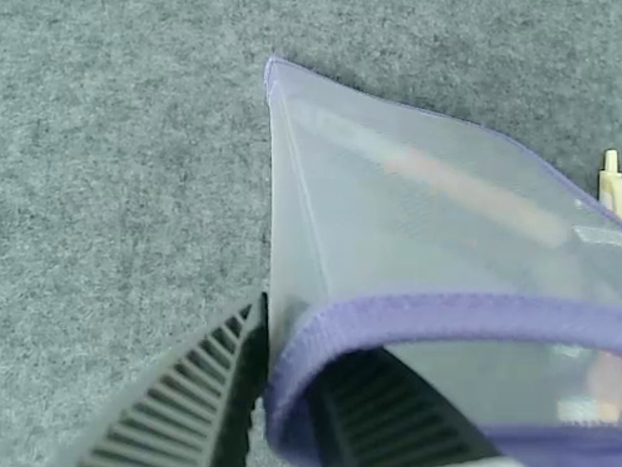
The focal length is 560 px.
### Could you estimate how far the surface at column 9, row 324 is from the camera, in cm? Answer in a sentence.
Looking through the camera, the surface at column 9, row 324 is about 27.3cm away.

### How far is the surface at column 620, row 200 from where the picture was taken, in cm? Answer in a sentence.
The estimated depth of the surface at column 620, row 200 from the camera is 28.5cm.

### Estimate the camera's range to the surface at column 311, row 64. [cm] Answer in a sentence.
Seen from the camera, the surface at column 311, row 64 lies at a depth of 29.5cm.

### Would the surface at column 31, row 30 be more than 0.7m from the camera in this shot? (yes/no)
No.

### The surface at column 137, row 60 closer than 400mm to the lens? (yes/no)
Yes.

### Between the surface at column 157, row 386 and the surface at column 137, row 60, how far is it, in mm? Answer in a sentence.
The vector from the surface at column 137, row 60 to the surface at column 157, row 386 has a length of 233mm.

